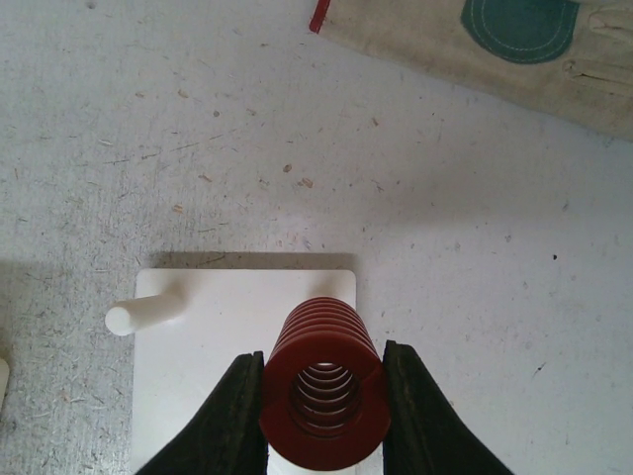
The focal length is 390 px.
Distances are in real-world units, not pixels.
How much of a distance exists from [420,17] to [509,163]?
0.338 ft

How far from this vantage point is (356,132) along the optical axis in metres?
0.23

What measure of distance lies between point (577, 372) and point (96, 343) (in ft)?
0.93

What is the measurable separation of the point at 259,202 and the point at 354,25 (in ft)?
0.39

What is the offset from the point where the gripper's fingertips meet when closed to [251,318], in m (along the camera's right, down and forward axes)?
(-0.035, 0.012, 0.113)

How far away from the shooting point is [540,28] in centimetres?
22.6

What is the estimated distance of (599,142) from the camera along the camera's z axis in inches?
9.24

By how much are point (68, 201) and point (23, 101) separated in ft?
0.22

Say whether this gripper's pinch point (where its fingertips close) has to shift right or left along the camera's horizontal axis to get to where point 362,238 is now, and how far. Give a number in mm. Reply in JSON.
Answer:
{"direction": "right", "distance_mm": 28}

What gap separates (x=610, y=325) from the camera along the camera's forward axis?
0.23 meters

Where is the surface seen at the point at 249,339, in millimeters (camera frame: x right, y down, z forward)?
(-35, 57, 209)

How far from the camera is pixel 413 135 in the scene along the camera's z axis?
9.15 inches

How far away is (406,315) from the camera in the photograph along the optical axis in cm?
22.5

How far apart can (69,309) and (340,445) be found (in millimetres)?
198

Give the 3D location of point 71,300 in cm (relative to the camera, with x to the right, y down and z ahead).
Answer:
(-14.0, 3.7, 22.1)

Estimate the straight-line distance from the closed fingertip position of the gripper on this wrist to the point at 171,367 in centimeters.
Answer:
14.1

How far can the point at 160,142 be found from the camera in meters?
0.23

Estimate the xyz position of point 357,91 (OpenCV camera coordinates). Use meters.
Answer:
(0.027, -0.088, 0.234)

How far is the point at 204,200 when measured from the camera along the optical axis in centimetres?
22.7

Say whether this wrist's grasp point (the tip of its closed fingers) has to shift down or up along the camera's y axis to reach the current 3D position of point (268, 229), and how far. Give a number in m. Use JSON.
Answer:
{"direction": "up", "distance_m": 0.037}

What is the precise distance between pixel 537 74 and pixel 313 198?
0.15 meters

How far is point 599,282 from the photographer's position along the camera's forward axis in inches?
9.06
